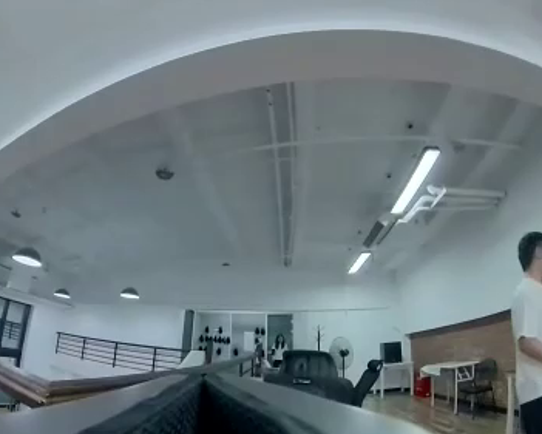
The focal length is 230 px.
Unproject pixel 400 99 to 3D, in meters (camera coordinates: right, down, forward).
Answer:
(1.440, -1.287, 2.477)

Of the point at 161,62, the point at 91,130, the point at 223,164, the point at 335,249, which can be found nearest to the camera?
the point at 161,62

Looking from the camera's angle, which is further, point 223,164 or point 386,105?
point 223,164

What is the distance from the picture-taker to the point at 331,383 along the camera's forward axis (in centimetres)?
104.8

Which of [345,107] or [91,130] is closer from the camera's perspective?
[91,130]

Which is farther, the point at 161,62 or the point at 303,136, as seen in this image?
the point at 303,136

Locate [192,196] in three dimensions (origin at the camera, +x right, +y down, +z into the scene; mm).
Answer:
(-1294, -365, 3799)

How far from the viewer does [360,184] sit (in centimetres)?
373.7

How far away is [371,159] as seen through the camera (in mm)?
3266

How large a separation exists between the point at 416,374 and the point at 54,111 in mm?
6843

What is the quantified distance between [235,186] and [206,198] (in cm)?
57.2

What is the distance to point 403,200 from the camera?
3030 mm

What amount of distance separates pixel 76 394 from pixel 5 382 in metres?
0.226

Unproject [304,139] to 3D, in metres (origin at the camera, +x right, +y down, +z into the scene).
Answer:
(0.420, -0.920, 2.875)

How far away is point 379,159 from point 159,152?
295.0 centimetres

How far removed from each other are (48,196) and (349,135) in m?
5.019

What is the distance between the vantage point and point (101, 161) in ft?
9.236

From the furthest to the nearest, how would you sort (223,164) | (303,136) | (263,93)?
(223,164) → (303,136) → (263,93)

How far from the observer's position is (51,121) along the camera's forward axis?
0.883 m

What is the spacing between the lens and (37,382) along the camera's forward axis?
0.967ft

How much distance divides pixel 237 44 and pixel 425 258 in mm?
5374

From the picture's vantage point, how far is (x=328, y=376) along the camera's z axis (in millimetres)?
1101

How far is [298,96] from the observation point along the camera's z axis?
2375 mm
